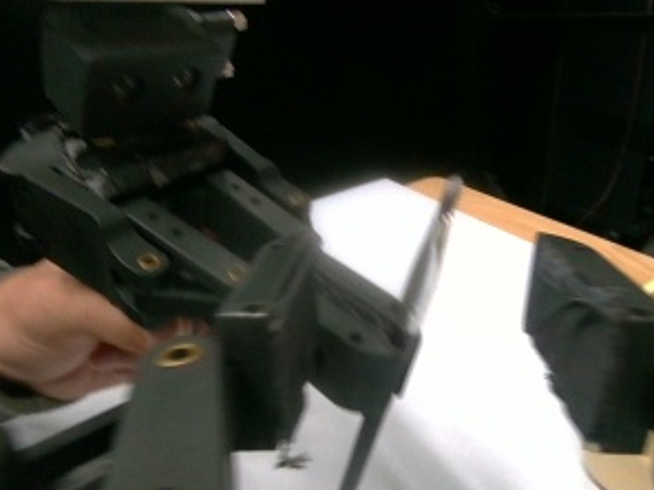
(1) What's the depth to the point at (195, 146) (centimeters)? Use a full sentence.
Solution: The point at (195, 146) sits 17.0 centimeters from the camera.
(2) the depth at the point at (425, 327) (centimeters)? Use a full sentence.
Solution: The distance between the lens and the point at (425, 327) is 39.6 centimeters.
(3) I'm trying to figure out if the point at (261, 329) or the point at (341, 131) is closer to the camera. Which? Use a full sentence.
Solution: Between the point at (261, 329) and the point at (341, 131), the one closer to the camera is the point at (261, 329).
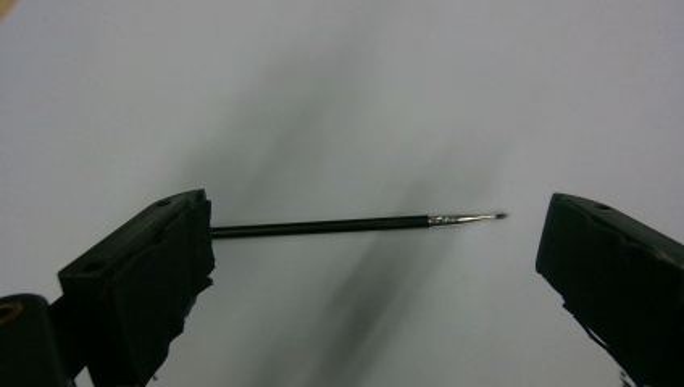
(4) What's the depth to the thin brush @ (355, 224) (centimeters)? Use a full sentence.
Solution: The thin brush @ (355, 224) sits 16.5 centimeters from the camera.
(5) the depth at the point at (375, 349) (centimeters)? Use a full sentence.
Solution: The distance between the lens and the point at (375, 349) is 15.8 centimeters.
(6) I'm trying to figure out if the point at (626, 239) or the point at (278, 149) is closer to the camera. Which? Use a full sentence.
Solution: Between the point at (626, 239) and the point at (278, 149), the one closer to the camera is the point at (626, 239).
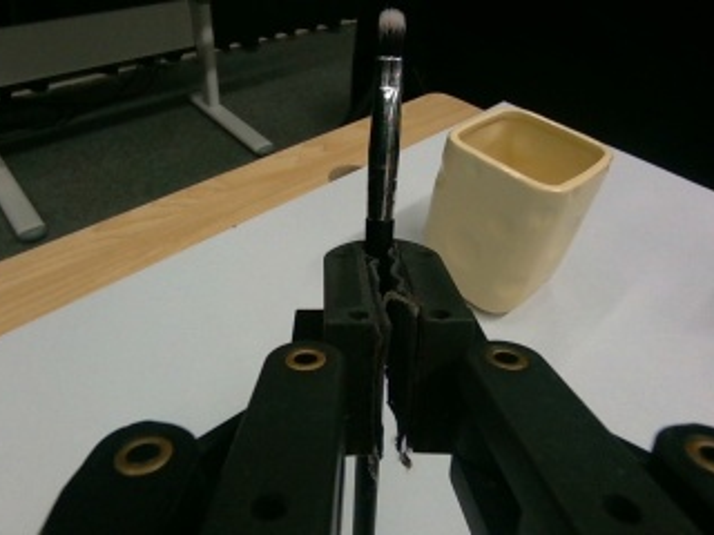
(7) What's the depth to the cup @ (516, 206) (centimeters)? Use a full sentence.
Solution: The cup @ (516, 206) sits 28.1 centimeters from the camera.
(8) the depth at the point at (527, 304) (centimeters)? Use a full sentence.
Solution: The distance between the lens and the point at (527, 304) is 35.9 centimeters.
(9) I'm trying to figure out if the point at (163, 150) or the brush @ (384, 123) is closer to the camera. Which? Use a full sentence.
Solution: Between the point at (163, 150) and the brush @ (384, 123), the one closer to the camera is the brush @ (384, 123).
